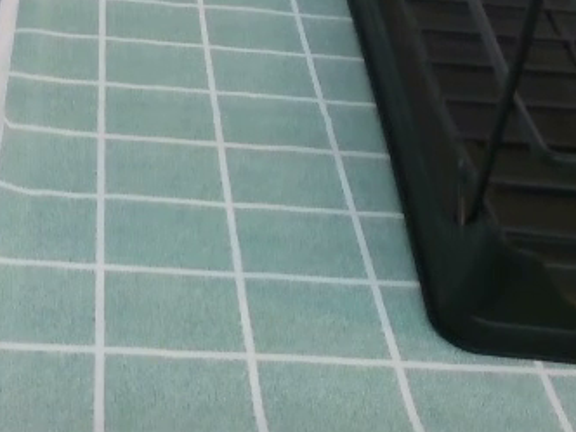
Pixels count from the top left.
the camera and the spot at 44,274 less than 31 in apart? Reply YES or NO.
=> YES.
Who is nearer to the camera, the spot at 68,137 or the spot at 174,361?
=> The spot at 174,361.
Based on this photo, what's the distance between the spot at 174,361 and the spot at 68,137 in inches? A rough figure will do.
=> 5 in.
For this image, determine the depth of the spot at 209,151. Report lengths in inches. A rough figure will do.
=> 17 in.
